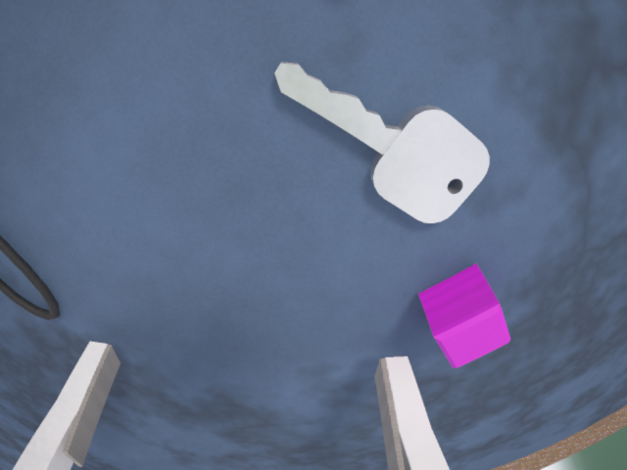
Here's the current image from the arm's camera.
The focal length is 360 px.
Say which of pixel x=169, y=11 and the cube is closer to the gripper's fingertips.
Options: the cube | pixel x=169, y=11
the cube
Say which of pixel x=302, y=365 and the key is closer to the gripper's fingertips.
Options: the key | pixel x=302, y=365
pixel x=302, y=365
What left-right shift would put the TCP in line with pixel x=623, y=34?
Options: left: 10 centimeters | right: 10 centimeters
right: 10 centimeters
